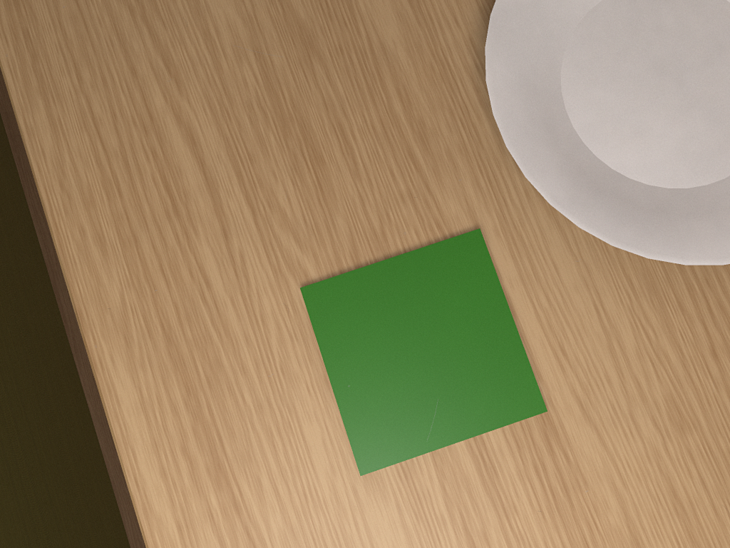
Point <227, 353> lies at roughly 32.2 cm from the camera.
The camera depth at the tile located at <422, 351> is 31.9 cm.
The distance between the lens and point <466, 321> is 32.1 cm.
The range from the camera to point <401, 375> is 31.7 cm.
From the tile located at <422, 351> to point <543, 193> it is 9.4 cm.
As far as I can tell, point <543, 193> is 30.9 cm from the camera.
